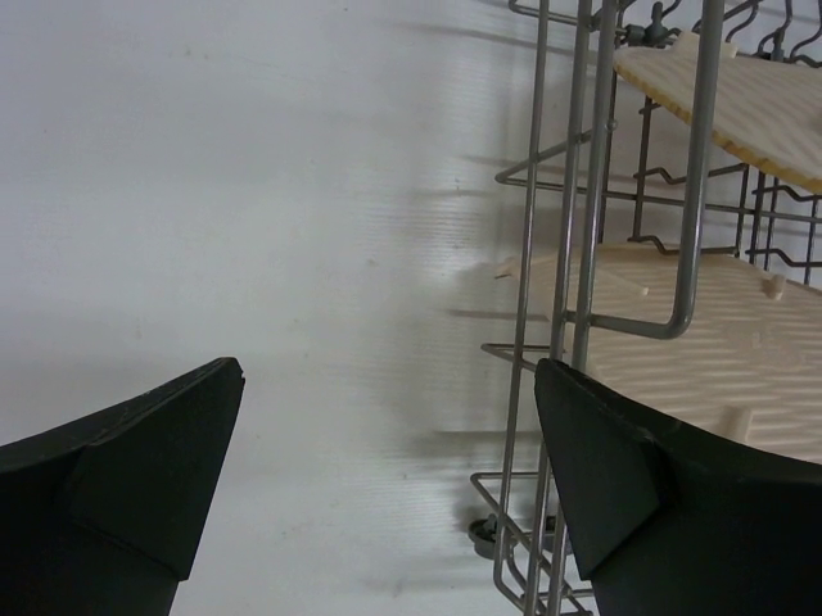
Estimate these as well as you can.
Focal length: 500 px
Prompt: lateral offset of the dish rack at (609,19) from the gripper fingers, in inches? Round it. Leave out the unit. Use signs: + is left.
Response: -3

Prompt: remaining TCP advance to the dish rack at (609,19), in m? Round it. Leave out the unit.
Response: 0.13

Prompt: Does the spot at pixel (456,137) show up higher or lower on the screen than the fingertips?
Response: higher

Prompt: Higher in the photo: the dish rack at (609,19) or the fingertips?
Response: the dish rack at (609,19)

